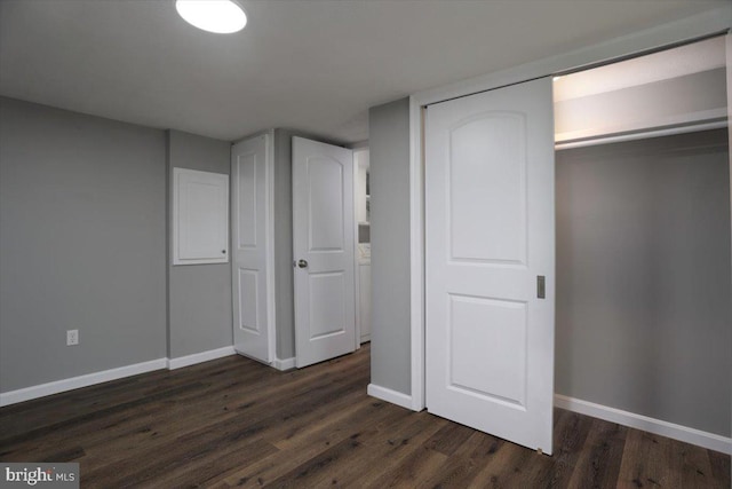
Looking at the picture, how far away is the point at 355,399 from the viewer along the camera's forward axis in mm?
2713

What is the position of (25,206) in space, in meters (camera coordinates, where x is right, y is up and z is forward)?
(-2.49, 0.28, 2.67)

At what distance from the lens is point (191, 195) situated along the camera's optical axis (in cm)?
347

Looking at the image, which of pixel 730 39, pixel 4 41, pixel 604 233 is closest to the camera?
pixel 730 39

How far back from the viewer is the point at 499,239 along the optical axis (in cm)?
216

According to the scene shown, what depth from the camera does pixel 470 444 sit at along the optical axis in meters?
2.10

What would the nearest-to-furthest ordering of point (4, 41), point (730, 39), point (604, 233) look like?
point (730, 39)
point (4, 41)
point (604, 233)

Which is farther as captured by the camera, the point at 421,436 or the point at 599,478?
the point at 421,436

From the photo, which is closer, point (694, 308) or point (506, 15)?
point (506, 15)

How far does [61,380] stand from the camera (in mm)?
2832

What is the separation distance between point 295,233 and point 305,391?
136 centimetres

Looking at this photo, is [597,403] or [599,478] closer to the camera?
[599,478]

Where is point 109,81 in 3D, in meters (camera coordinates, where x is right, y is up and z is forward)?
(-1.63, 1.03, 2.31)

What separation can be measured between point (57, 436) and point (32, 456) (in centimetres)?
19

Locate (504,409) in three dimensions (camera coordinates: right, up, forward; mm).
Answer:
(815, -966, 2135)

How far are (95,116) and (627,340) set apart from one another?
14.0 ft

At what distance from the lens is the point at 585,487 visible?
5.67ft

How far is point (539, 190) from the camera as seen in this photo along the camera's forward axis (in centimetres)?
202

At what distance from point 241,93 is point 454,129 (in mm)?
1462

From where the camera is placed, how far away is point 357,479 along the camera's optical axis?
1804 millimetres

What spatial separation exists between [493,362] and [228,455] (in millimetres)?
1604

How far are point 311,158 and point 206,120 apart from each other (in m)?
0.94

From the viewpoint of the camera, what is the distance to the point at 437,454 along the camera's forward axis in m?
2.01
